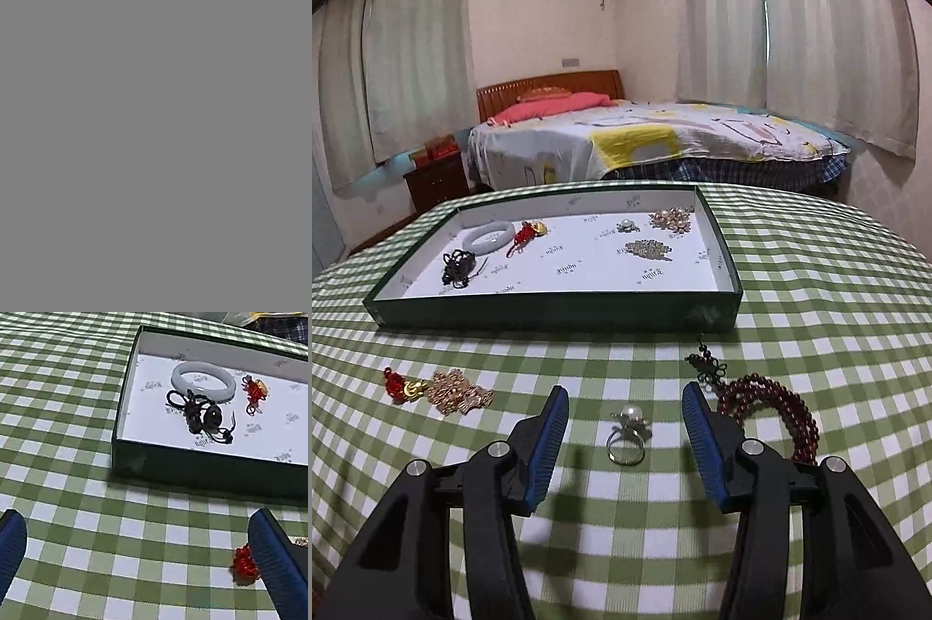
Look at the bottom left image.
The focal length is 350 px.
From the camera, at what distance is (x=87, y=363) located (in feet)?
1.170

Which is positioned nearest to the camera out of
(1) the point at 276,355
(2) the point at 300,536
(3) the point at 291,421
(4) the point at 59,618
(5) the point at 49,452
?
(4) the point at 59,618

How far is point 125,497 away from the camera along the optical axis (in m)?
0.233

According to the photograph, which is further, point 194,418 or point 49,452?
point 194,418

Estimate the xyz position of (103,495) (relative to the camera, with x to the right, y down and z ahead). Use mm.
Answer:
(-34, 20, 231)

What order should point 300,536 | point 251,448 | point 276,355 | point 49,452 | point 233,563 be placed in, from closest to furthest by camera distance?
point 233,563
point 300,536
point 49,452
point 251,448
point 276,355

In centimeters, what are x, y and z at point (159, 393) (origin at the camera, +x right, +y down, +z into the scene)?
(0.5, -7.0, 33.0)

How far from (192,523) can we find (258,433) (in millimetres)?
127

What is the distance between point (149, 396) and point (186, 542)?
6.32 inches

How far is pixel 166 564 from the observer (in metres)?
0.201

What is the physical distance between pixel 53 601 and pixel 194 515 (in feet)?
0.355

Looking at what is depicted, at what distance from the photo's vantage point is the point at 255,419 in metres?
0.324

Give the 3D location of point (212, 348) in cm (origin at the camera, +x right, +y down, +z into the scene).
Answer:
(6.9, -13.5, 38.2)

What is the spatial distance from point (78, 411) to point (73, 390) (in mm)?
35

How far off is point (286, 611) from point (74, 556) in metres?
0.138

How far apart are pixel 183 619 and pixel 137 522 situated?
0.231ft

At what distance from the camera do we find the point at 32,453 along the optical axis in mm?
249

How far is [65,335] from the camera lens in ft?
1.320

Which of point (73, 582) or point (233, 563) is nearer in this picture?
point (73, 582)

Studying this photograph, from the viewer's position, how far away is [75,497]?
0.227 metres

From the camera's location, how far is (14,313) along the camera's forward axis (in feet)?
1.565

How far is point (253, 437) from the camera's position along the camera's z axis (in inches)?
11.88

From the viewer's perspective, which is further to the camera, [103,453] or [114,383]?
[114,383]
